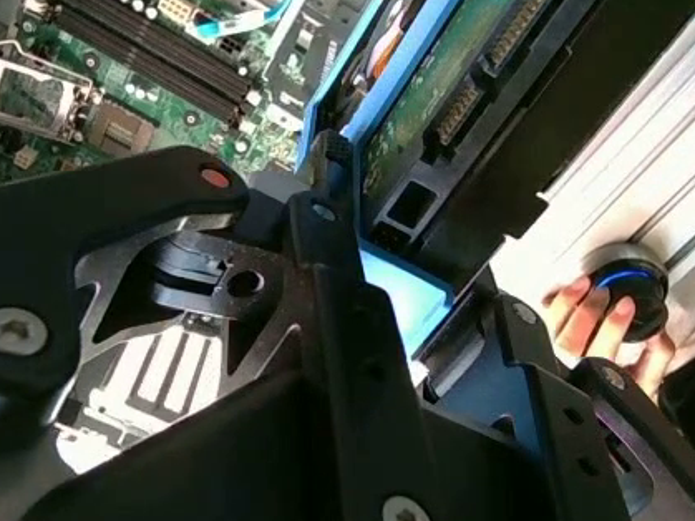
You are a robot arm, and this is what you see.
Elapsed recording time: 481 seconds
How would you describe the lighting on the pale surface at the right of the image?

The pale surface is brightly lit and appears nearly overexposed in places.

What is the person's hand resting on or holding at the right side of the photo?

A round black knob-like object

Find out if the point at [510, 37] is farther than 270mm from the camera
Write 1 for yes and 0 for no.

0

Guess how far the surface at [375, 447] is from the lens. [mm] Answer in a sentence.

The camera is 72mm from the surface at [375, 447].

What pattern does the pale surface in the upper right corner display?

Parallel straight grooves

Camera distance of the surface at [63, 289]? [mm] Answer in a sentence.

I'd estimate 76mm.

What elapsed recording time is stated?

The stated elapsed recording time is 481 seconds.

